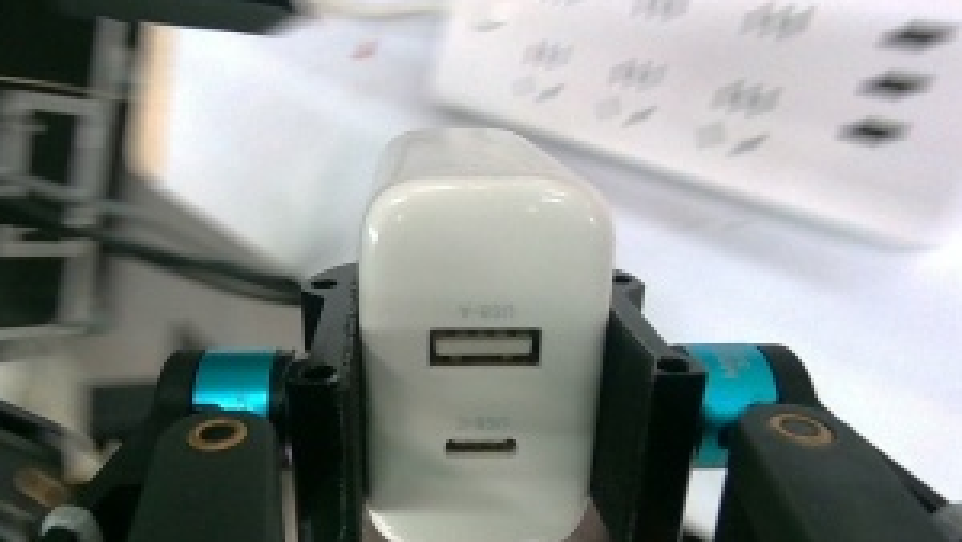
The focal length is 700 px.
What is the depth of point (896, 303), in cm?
23.5
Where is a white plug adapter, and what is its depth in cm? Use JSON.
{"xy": [489, 232], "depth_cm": 9.0}
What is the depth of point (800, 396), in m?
0.089
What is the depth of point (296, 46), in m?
0.397
